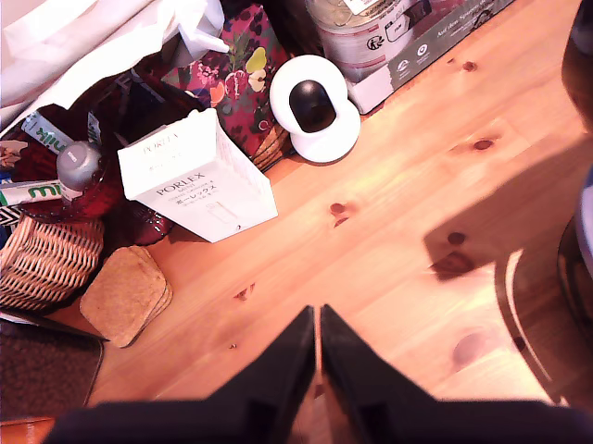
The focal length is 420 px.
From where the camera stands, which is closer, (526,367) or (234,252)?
(526,367)

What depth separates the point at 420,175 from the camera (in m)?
0.47

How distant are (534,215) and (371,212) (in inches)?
6.35

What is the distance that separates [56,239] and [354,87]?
0.38 m

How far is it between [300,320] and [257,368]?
2.8cm

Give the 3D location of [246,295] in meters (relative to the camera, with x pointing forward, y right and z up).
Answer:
(0.495, -0.064, -0.089)

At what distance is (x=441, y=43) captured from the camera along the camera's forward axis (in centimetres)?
48.6

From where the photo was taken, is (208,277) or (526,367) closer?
(526,367)

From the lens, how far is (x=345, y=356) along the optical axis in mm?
96

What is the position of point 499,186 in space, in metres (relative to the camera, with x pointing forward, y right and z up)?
(0.438, 0.207, 0.036)

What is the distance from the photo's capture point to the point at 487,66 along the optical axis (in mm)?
483

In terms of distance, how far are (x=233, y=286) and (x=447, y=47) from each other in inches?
15.02

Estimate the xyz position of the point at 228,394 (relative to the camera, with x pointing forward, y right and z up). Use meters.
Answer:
(0.081, -0.014, -0.033)

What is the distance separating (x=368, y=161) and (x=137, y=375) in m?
0.38

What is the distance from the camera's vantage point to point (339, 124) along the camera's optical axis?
466 millimetres

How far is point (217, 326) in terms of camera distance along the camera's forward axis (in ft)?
1.62

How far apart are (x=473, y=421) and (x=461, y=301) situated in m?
0.39

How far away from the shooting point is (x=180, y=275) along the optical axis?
0.54m

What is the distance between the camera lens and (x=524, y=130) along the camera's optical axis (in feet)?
1.47

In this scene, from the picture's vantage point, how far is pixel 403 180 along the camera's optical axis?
475mm
